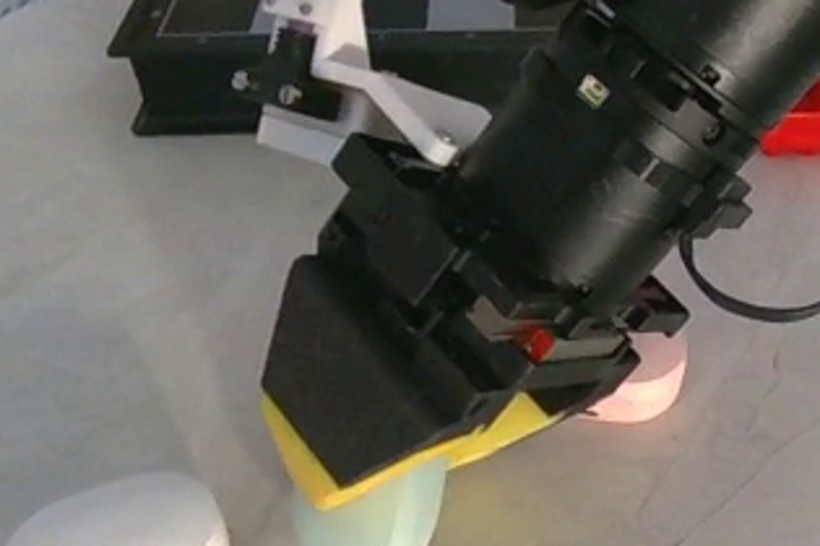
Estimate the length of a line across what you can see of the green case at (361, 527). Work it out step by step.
Actual size ≈ 4.2 cm
Edge pixels: (298, 540), (441, 511)
Apparent size = sqrt((441 - 298)^2 + (540 - 511)^2) = 146 px
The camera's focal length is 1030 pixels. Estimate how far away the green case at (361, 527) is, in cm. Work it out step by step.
Depth = focal length * actual size / apparent size = 1030 * 4.2 / 146 = 29.6 cm
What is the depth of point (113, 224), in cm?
42.3
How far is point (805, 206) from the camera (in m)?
0.439
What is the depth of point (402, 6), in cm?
47.4
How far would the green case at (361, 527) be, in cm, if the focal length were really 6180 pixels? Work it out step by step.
Depth = focal length * actual size / apparent size = 6180 * 4.2 / 146 = 177.8 cm
